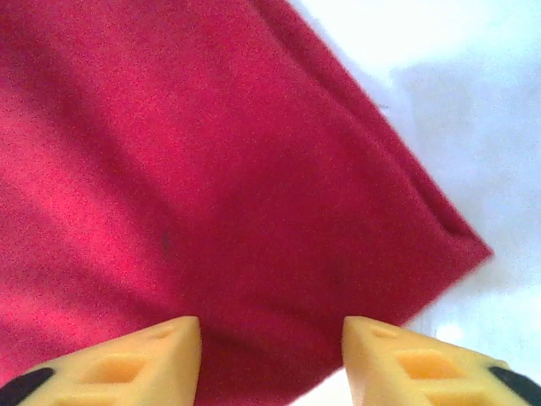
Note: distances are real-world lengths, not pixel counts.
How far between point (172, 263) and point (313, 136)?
0.06 metres

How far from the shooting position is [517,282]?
9.5 cm

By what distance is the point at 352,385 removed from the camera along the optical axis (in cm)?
8.7

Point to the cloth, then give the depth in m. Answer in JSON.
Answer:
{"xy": [474, 250], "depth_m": 0.094}

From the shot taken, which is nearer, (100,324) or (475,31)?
(475,31)

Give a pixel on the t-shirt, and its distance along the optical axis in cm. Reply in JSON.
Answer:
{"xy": [219, 186], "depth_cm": 10.5}

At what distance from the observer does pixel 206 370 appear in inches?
4.31

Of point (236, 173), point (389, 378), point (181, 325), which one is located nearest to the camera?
point (389, 378)

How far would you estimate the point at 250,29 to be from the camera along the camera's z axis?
98 millimetres

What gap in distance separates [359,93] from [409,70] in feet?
0.05

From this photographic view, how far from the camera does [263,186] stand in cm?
10.3

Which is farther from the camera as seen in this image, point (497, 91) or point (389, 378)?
point (497, 91)

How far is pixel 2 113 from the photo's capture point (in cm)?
11.2

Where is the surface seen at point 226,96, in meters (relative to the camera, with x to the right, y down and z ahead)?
(-0.013, -0.032, 0.102)

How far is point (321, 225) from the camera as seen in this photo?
101mm

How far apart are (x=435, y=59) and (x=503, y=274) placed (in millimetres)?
64

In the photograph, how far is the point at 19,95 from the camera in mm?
111

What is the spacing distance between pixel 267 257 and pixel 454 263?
0.178 ft

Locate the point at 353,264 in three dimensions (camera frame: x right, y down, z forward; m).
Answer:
(0.025, 0.019, 0.101)
